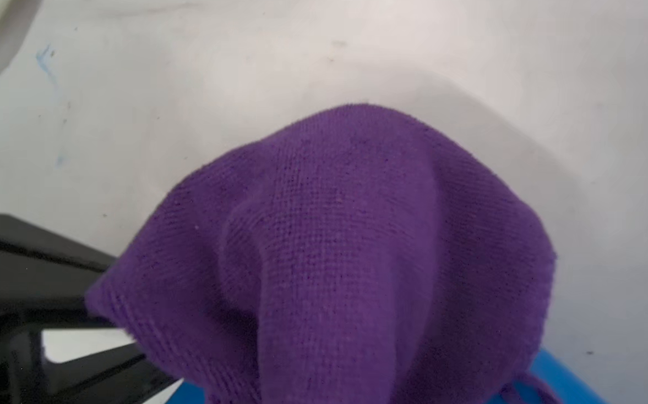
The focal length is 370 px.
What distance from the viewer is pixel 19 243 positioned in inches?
3.93

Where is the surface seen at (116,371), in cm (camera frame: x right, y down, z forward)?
(-6.8, 5.2, 12.3)

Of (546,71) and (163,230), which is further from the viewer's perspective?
(546,71)

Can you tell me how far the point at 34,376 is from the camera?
0.337 feet

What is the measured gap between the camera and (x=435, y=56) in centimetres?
15.1

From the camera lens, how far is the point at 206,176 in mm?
96

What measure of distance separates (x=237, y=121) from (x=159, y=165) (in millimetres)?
39

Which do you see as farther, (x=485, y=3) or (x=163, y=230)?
(x=485, y=3)

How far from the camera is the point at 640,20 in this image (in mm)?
140

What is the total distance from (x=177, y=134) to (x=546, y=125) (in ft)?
0.501

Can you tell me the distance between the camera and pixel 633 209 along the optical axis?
13.0 cm

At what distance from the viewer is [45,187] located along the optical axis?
17.4 cm

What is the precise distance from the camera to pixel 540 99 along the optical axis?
0.465 feet

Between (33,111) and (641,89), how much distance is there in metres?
0.263

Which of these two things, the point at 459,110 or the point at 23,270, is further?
the point at 459,110

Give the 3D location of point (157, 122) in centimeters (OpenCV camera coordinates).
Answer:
(-7.5, -3.3, 16.9)

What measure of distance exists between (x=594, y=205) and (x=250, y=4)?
0.529ft
